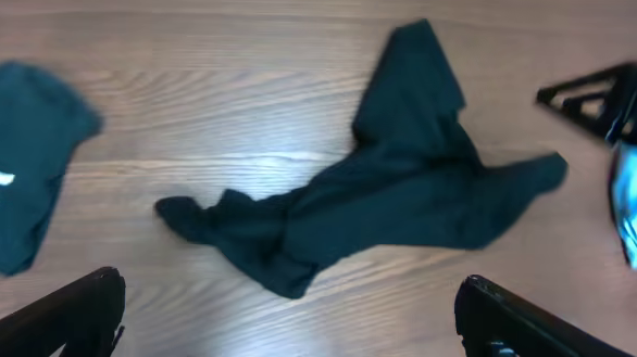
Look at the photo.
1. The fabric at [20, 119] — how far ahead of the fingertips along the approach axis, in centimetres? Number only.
31.2
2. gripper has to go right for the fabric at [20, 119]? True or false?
False.
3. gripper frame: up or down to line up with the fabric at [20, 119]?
down
